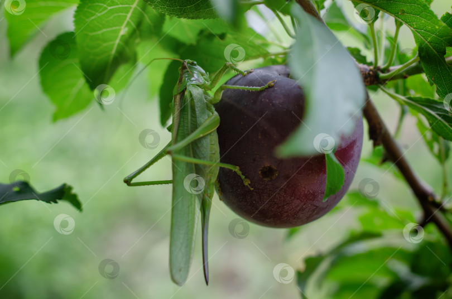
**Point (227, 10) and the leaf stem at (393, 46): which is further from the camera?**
It's the leaf stem at (393, 46).

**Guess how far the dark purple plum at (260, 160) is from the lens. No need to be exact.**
Around 5 inches.

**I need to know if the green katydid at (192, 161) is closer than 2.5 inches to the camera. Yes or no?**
No

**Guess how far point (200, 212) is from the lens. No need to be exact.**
About 6 inches.

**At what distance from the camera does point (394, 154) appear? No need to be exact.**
8 inches, roughly.

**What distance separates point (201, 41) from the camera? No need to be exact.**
The depth is 7 inches.

